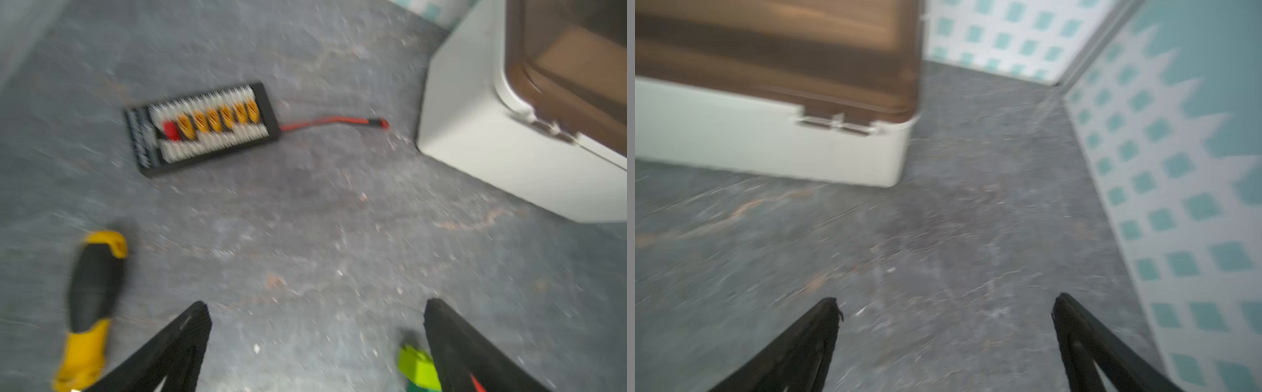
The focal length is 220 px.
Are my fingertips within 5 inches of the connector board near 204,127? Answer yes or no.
no
